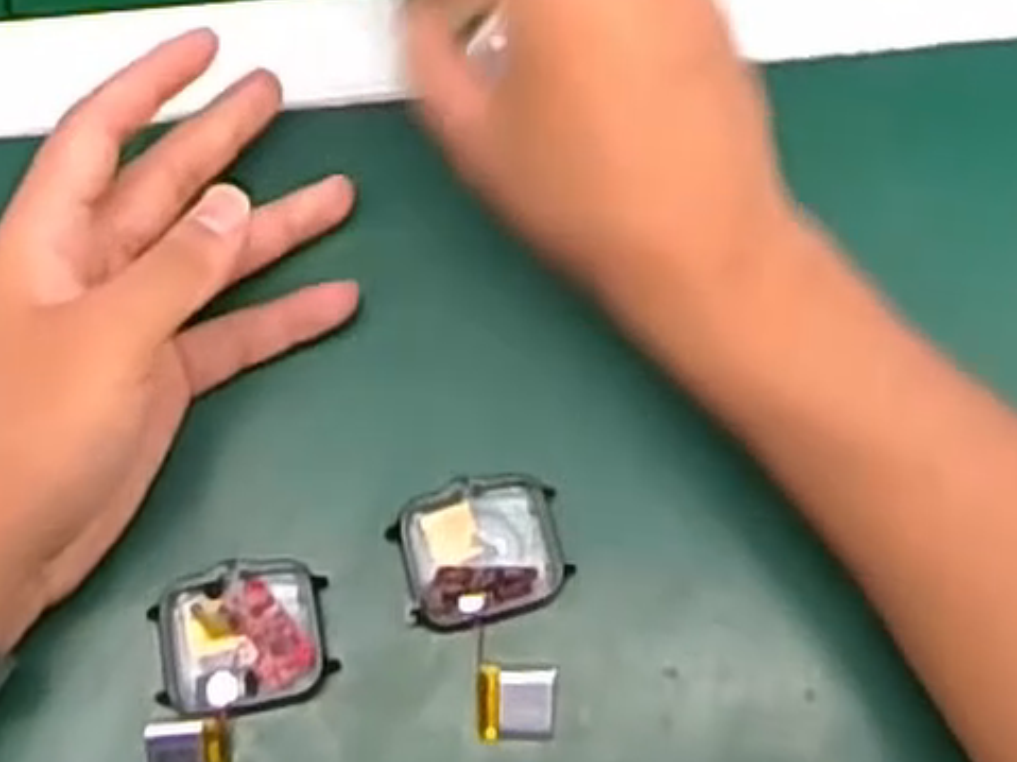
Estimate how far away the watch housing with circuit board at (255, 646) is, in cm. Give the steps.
Endpoints: (160, 661), (339, 662)
True size ≈ 5.0 cm
Apparent size = sqrt((339 - 160)^2 + (662 - 661)^2) = 179 px
Focal length ≈ 1560 px
Depth = focal length * true size / apparent size = 1560 * 5.0 / 179 = 43.6 cm
